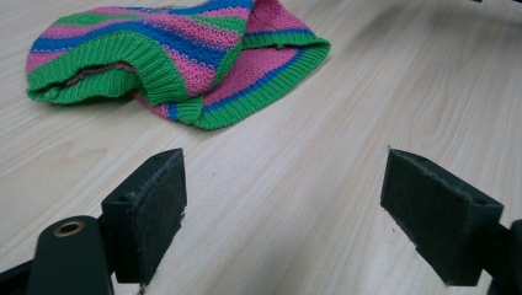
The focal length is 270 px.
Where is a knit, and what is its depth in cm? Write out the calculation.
Position in the image: (209, 59)
Endpoints: (27, 64), (319, 64)
Span in pixels = 319 − 27 = 292 px
Real span ≈ 21.7 cm
Distance from the camera = focal length × real span ÷ span in pixels = 270 × 21.7 ÷ 292 = 20.1 cm
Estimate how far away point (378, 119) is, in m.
0.199
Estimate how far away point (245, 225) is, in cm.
14.6
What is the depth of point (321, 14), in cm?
28.6
